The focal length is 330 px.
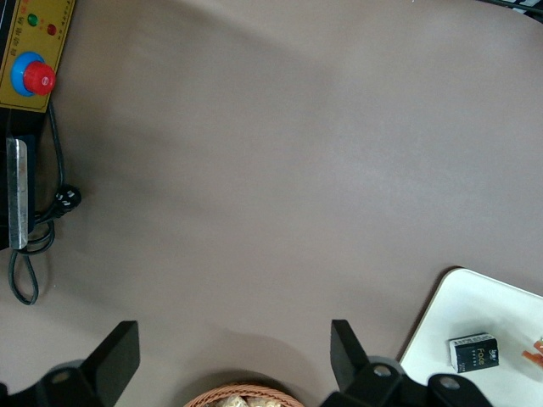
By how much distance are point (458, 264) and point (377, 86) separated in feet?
1.017

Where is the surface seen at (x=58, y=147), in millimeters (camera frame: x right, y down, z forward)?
(-342, -97, 519)

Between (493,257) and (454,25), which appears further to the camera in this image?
(493,257)

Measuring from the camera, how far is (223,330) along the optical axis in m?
0.560

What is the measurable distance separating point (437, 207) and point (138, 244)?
484 millimetres

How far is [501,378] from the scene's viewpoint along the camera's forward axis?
1.823 feet

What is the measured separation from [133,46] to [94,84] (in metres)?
0.084

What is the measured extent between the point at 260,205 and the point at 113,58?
1.032ft

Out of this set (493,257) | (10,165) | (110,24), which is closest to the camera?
(10,165)

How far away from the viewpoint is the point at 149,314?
56.0 cm

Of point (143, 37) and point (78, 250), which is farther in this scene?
point (78, 250)

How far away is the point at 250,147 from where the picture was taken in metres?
0.508

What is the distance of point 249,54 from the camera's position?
0.487 m

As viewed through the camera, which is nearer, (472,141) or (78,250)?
(472,141)

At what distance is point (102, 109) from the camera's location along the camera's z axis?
1.659ft

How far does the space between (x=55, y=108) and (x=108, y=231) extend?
8.17 inches

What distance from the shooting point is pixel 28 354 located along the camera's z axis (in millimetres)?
591

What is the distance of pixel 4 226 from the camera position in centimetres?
44.0

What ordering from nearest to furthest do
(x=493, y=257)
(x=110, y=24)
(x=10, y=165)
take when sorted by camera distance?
(x=10, y=165) → (x=110, y=24) → (x=493, y=257)

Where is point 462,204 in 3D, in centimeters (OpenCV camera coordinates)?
(29.6, -0.5, 51.4)

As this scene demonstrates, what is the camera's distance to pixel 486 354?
52.5 centimetres

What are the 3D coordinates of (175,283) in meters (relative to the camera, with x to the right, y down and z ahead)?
(-0.165, 0.127, 0.549)

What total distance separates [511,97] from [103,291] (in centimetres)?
71.4
